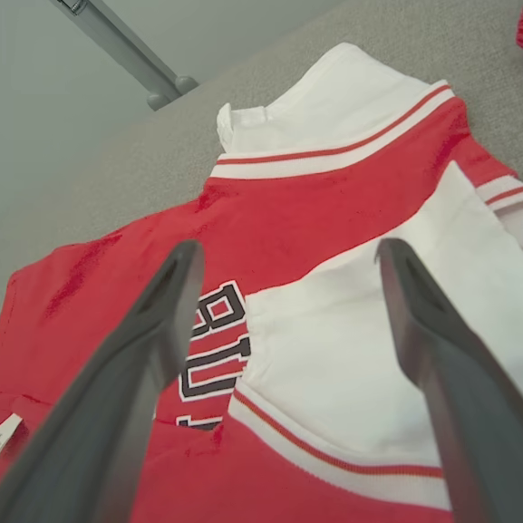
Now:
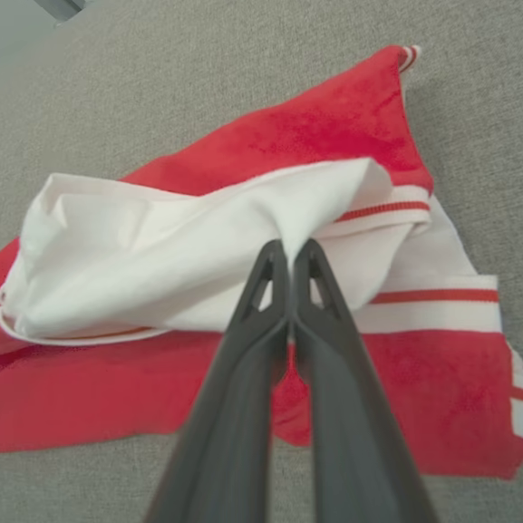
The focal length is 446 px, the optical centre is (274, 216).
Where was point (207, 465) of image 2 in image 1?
on the gripper
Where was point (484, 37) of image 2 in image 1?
out of view
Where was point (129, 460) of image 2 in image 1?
out of view
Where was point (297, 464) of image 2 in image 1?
out of view
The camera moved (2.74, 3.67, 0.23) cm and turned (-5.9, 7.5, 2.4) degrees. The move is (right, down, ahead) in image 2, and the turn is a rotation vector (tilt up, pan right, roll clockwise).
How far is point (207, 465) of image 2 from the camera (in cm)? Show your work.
Match in image 1: it moves with the camera, so can't triangulate
Depth by eye ≈ 5.6 cm
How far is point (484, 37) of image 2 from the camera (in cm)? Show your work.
Match in image 1: out of view, so can't triangulate
Depth by eye ≈ 17.3 cm
